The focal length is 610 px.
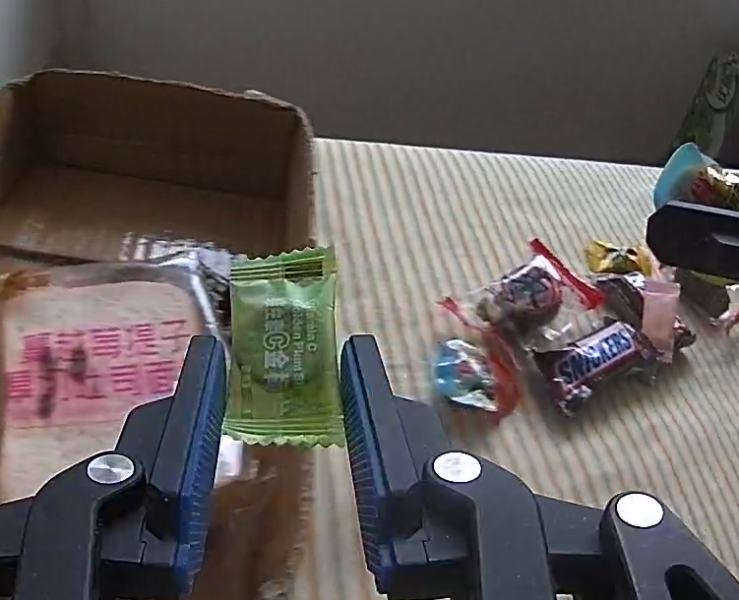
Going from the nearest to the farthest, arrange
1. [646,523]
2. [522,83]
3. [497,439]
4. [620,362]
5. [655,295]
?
[646,523] → [497,439] → [620,362] → [655,295] → [522,83]

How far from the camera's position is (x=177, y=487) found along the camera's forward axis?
7.8 centimetres

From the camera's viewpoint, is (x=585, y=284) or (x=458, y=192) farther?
(x=458, y=192)

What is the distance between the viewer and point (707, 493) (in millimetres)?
273

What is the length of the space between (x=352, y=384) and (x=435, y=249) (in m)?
0.257

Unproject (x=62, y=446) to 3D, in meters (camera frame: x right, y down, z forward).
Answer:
(-0.098, 0.051, 0.177)

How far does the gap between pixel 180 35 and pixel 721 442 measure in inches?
29.72

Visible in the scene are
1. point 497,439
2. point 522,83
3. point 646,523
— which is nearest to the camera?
point 646,523

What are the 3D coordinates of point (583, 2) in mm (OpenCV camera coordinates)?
(341, -433, 802)

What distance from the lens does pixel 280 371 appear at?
0.125 m

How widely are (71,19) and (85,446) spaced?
709mm

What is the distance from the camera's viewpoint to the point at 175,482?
7.9 cm

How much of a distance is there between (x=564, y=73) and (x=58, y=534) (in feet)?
3.209

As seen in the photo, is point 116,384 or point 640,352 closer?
point 116,384

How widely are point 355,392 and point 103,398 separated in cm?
12.5

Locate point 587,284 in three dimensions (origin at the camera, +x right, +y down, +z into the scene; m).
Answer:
(0.127, -0.005, 0.337)

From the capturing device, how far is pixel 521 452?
269mm

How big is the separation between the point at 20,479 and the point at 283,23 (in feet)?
2.346

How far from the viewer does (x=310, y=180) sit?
0.875ft

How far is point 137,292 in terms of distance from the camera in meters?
0.219

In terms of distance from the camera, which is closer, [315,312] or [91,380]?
[315,312]

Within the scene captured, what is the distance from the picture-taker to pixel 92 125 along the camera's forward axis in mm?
307

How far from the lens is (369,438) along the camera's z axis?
0.093 m
